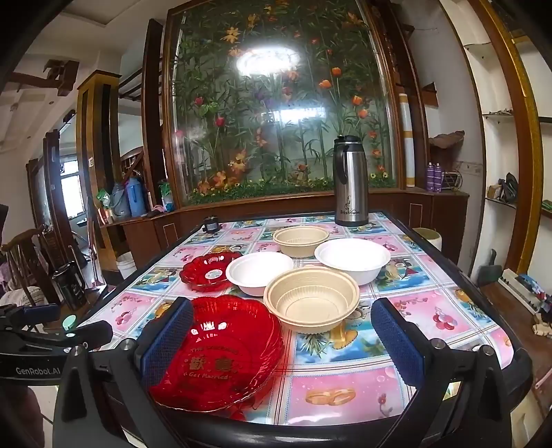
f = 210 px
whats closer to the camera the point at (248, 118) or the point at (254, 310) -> Of the point at (254, 310) and the point at (248, 118), the one nearer the lens is the point at (254, 310).
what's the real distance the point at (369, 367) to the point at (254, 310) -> The distance of the point at (369, 367) from the point at (254, 310) is about 0.18 metres.
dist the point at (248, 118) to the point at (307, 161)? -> The point at (307, 161) lies at a distance from the point at (248, 118) of about 0.56 metres.
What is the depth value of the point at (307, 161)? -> The scene depth at the point at (307, 161) is 1.52 metres.
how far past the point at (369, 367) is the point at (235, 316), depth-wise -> Depth-wise, the point at (235, 316) exceeds the point at (369, 367) by 0.10 metres.
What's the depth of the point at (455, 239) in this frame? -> The distance between the lens and the point at (455, 239) is 1.31 metres.
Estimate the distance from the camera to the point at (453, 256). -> The point at (453, 256) lies at roughly 1.36 metres from the camera.
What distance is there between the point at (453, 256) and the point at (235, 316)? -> Straight-line distance, the point at (453, 256) to the point at (235, 316): 1.86 metres.
